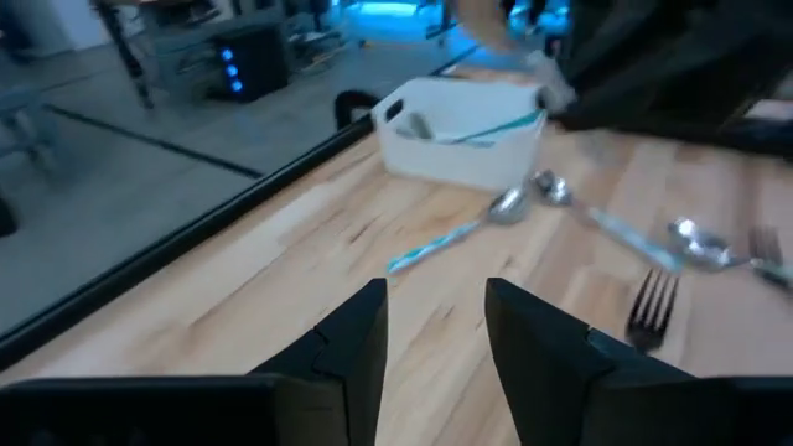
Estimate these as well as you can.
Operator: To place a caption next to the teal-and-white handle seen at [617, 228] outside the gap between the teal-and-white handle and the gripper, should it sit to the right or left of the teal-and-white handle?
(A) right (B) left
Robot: A
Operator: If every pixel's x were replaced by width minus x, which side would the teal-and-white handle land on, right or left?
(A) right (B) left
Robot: B
